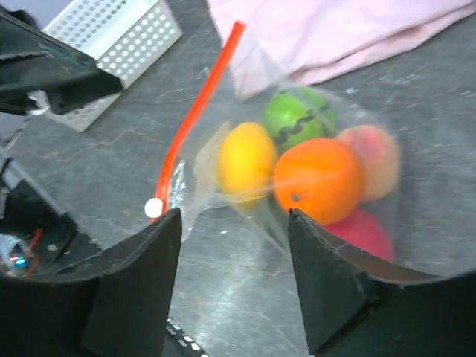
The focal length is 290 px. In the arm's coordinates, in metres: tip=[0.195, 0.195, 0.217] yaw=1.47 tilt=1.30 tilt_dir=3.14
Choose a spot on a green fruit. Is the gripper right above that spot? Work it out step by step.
Green fruit: at (291, 123)
Where the gripper would land: (298, 260)
Error right in the picture ~ 0.019 m (measured parallel to the ground, though from here the point appears left of the landing spot)
Error up in the picture ~ 0.121 m
Picture right, in the arm's axes = (cos(yaw), sin(yaw)) = (cos(1.47), sin(1.47)) = (0.101, 0.995)
Picture up, in the arm's axes = (-sin(yaw), cos(yaw)) = (-0.995, 0.101)
Move = error right * picture right + error up * picture up = 0.019 * (0.101, 0.995) + 0.121 * (-0.995, 0.101) = (-0.118, 0.031) m
Target = tip + move = (0.195, 0.195) + (-0.118, 0.031) = (0.077, 0.226) m
Length of the move = sqrt((-0.118)**2 + 0.031**2) = 0.122 m
Lined up (within 0.02 m)? 0.122 >= 0.02, so no
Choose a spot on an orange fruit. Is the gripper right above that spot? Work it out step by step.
Orange fruit: at (317, 175)
Where the gripper would land: (298, 260)
Error right in the picture ~ 0.039 m
Error up in the picture ~ 0.047 m
Picture right, in the arm's axes = (cos(yaw), sin(yaw)) = (cos(1.47), sin(1.47)) = (0.101, 0.995)
Picture up, in the arm's axes = (-sin(yaw), cos(yaw)) = (-0.995, 0.101)
Move = error right * picture right + error up * picture up = 0.039 * (0.101, 0.995) + 0.047 * (-0.995, 0.101) = (-0.043, 0.044) m
Target = tip + move = (0.195, 0.195) + (-0.043, 0.044) = (0.152, 0.239) m
Length of the move = sqrt((-0.043)**2 + 0.044**2) = 0.062 m
Lined up (within 0.02 m)? 0.062 >= 0.02, so no
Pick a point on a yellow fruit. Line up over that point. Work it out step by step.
Yellow fruit: at (247, 156)
Where the gripper would land: (298, 260)
Error right in the picture ~ -0.022 m
Error up in the picture ~ 0.081 m
Picture right, in the arm's axes = (cos(yaw), sin(yaw)) = (cos(1.47), sin(1.47)) = (0.101, 0.995)
Picture up, in the arm's axes = (-sin(yaw), cos(yaw)) = (-0.995, 0.101)
Move = error right * picture right + error up * picture up = -0.022 * (0.101, 0.995) + 0.081 * (-0.995, 0.101) = (-0.083, -0.014) m
Target = tip + move = (0.195, 0.195) + (-0.083, -0.014) = (0.112, 0.181) m
Length of the move = sqrt((-0.083)**2 + (-0.014)**2) = 0.084 m
Lined up to begin with (within 0.02 m)? 0.084 >= 0.02, so no
